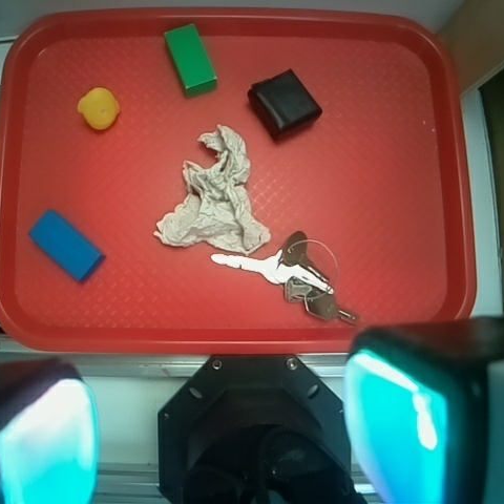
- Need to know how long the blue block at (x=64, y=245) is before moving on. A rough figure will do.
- 61 millimeters
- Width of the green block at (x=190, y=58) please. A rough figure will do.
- 31 millimeters
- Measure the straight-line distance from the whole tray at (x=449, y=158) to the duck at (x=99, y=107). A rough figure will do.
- 302 millimeters
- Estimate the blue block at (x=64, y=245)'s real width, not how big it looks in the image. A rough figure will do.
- 30 millimeters
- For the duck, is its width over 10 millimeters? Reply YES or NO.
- YES
